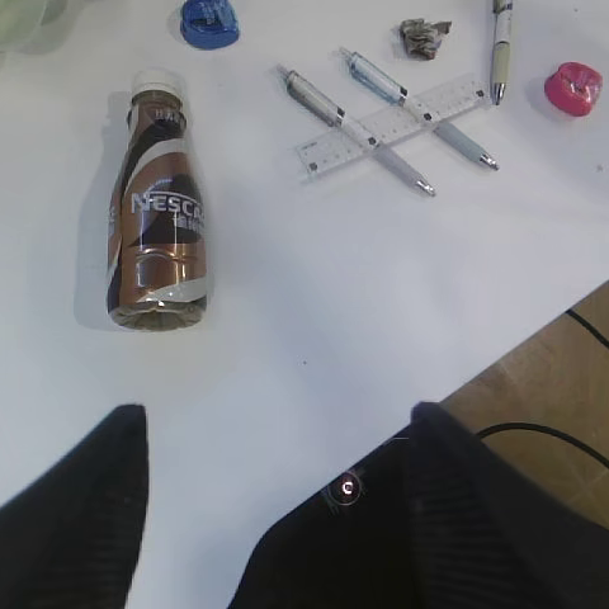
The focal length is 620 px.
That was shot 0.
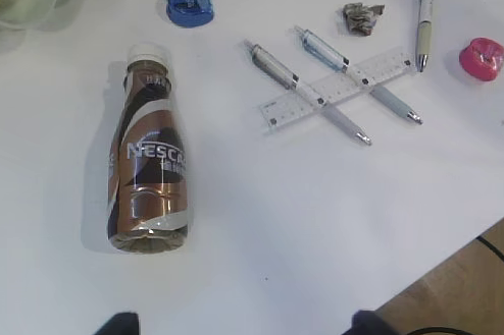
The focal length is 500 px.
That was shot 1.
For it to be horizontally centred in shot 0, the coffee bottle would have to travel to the right.
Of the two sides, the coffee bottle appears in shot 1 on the left.
